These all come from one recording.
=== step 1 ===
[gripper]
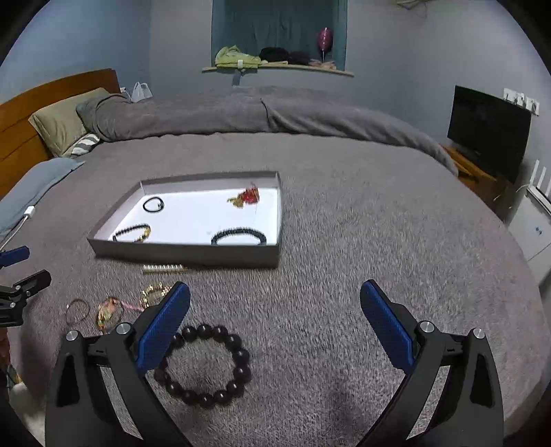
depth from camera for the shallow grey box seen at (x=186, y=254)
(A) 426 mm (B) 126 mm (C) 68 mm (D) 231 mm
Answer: D
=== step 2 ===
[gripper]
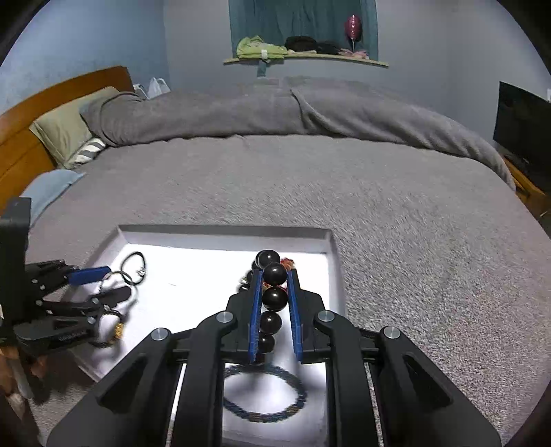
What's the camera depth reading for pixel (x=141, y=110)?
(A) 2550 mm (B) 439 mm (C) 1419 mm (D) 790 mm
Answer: D
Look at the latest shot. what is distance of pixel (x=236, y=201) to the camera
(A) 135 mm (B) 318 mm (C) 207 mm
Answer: B
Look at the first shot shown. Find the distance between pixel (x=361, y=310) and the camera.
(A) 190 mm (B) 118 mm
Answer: A
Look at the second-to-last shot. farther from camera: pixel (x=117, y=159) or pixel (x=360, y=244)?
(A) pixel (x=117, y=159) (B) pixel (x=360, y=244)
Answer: A
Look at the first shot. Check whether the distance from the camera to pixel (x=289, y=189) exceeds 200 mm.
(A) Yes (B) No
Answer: A
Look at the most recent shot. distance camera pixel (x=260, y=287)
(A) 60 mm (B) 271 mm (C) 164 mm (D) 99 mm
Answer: D
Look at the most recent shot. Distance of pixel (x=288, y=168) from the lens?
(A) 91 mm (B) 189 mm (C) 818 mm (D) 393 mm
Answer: D
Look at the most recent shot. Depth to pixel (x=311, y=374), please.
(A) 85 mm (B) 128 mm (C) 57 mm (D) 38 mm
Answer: B
